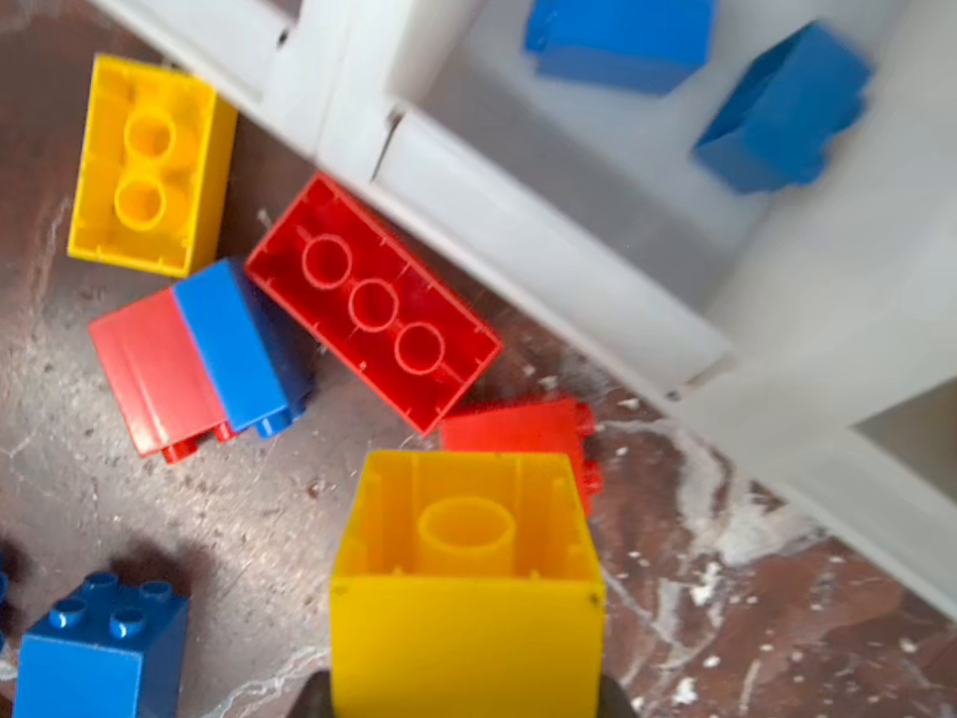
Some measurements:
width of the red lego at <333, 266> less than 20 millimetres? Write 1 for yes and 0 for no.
0

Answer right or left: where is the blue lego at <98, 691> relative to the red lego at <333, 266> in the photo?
left

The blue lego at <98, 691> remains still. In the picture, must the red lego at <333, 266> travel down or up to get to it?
down

